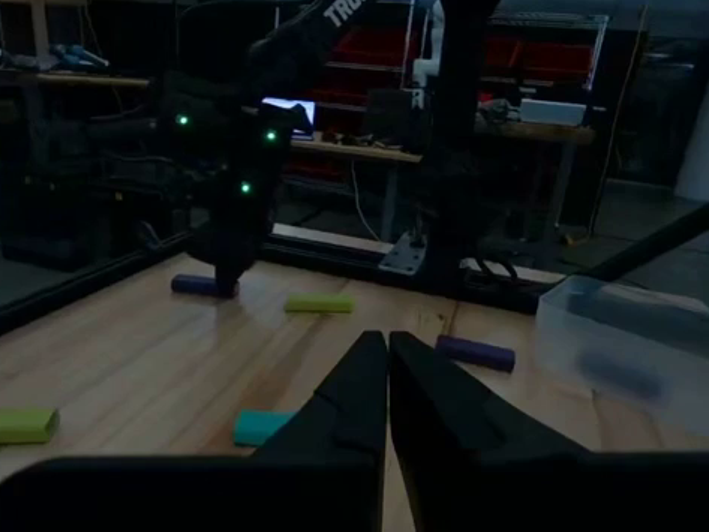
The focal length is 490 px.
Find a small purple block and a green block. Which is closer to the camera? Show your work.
Small purple block: at (492, 357), depth ≈ 46.9 cm
Green block: at (5, 426), depth ≈ 32.2 cm
Comparison: 32.2 < 46.9
Closer to the camera: green block
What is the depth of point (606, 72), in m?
3.470
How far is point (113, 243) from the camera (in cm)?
246.0
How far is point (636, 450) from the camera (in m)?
0.374
